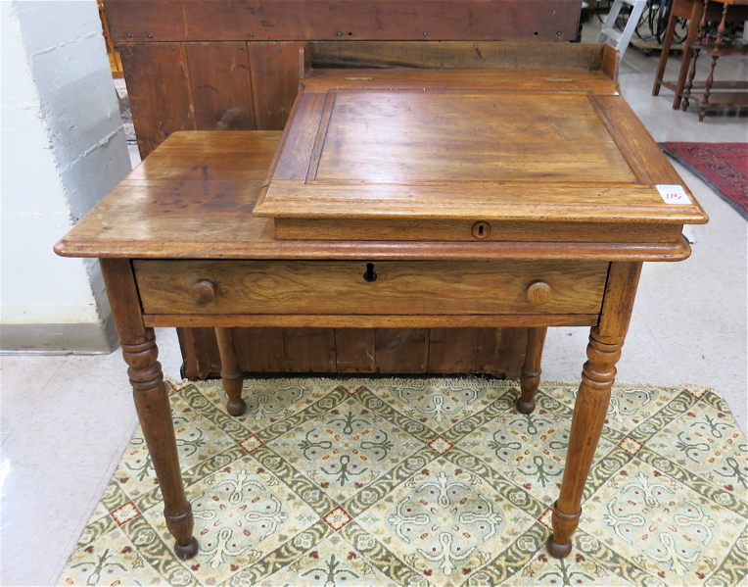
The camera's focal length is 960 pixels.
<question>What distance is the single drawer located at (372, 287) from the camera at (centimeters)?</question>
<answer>163.9 centimeters.</answer>
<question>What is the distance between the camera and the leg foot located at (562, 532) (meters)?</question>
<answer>1.917 meters.</answer>
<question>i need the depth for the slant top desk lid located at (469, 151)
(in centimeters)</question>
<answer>167.2 centimeters.</answer>
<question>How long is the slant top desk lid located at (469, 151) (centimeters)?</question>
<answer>67.1 centimeters.</answer>
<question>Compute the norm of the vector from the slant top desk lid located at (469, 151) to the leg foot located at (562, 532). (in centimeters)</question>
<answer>79.4 centimeters.</answer>
